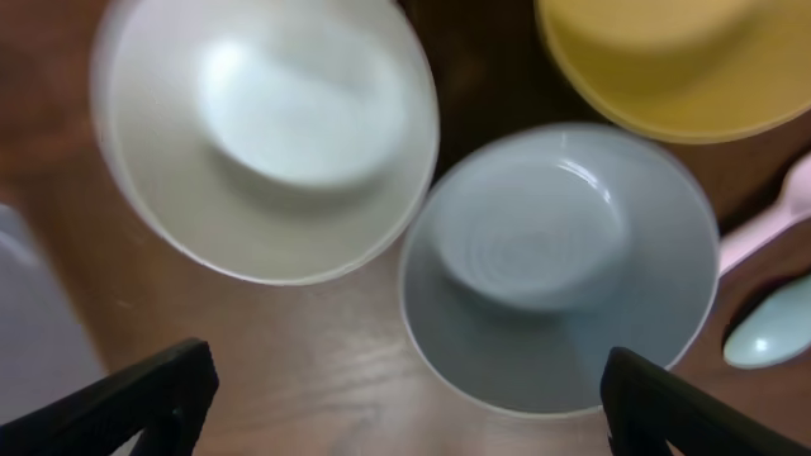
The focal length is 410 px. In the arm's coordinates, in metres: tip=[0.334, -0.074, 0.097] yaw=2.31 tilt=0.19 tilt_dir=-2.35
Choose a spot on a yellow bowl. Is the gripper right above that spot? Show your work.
Yellow bowl: at (705, 89)
Going straight down, the gripper lands at: (404, 275)
Gap right in the picture ≈ 0.123 m
Gap up in the picture ≈ 0.072 m
Picture right, in the arm's axes = (cos(yaw), sin(yaw)) = (cos(2.31), sin(2.31)) = (-0.674, 0.739)
Picture up, in the arm's axes = (-sin(yaw), cos(yaw)) = (-0.739, -0.674)
Move = gap right · picture right + gap up · picture up = 0.123 · (-0.674, 0.739) + 0.072 · (-0.739, -0.674) = (-0.136, 0.042) m
Goal = tip + move = (0.334, -0.074) + (-0.136, 0.042) = (0.198, -0.032) m
Length of the move = √((-0.136)² + 0.042²) = 0.142 m
Lined up (within 0.02 m)? 0.142 ≥ 0.02, so no
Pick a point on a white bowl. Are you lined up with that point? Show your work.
White bowl: at (266, 113)
Going straight down, the gripper lands at: (404, 275)
Gap right in the picture ≈ -0.064 m
Gap up in the picture ≈ 0.062 m
Picture right, in the arm's axes = (cos(yaw), sin(yaw)) = (cos(2.31), sin(2.31)) = (-0.674, 0.739)
Picture up, in the arm's axes = (-sin(yaw), cos(yaw)) = (-0.739, -0.674)
Move = gap right · picture right + gap up · picture up = -0.064 · (-0.674, 0.739) + 0.062 · (-0.739, -0.674) = (-0.003, -0.089) m
Goal = tip + move = (0.334, -0.074) + (-0.003, -0.089) = (0.331, -0.163) m
Length of the move = √((-0.003)² + (-0.089)²) = 0.089 m
Lined up (within 0.02 m)? 0.089 ≥ 0.02, so no
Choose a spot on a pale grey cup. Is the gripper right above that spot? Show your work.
Pale grey cup: at (559, 267)
Going straight down, the gripper lands at: (404, 275)
Gap right in the picture ≈ 0.076 m
Gap up in the picture ≈ -0.011 m
Picture right, in the arm's axes = (cos(yaw), sin(yaw)) = (cos(2.31), sin(2.31)) = (-0.674, 0.739)
Picture up, in the arm's axes = (-sin(yaw), cos(yaw)) = (-0.739, -0.674)
Move = gap right · picture right + gap up · picture up = 0.076 · (-0.674, 0.739) + (-0.011) · (-0.739, -0.674) = (-0.043, 0.064) m
Goal = tip + move = (0.334, -0.074) + (-0.043, 0.064) = (0.291, -0.010) m
Length of the move = √((-0.043)² + 0.064²) = 0.077 m
Lined up (within 0.02 m)? 0.077 ≥ 0.02, so no
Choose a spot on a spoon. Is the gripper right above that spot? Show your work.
Spoon: at (769, 337)
Going straight down, the gripper lands at: (404, 275)
Gap right in the picture ≈ 0.179 m
Gap up in the picture ≈ -0.044 m
Picture right, in the arm's axes = (cos(yaw), sin(yaw)) = (cos(2.31), sin(2.31)) = (-0.674, 0.739)
Picture up, in the arm's axes = (-sin(yaw), cos(yaw)) = (-0.739, -0.674)
Move = gap right · picture right + gap up · picture up = 0.179 · (-0.674, 0.739) + (-0.044) · (-0.739, -0.674) = (-0.088, 0.162) m
Goal = tip + move = (0.334, -0.074) + (-0.088, 0.162) = (0.246, 0.088) m
Length of the move = √((-0.088)² + 0.162²) = 0.184 m
Lined up (within 0.02 m)? 0.184 ≥ 0.02, so no
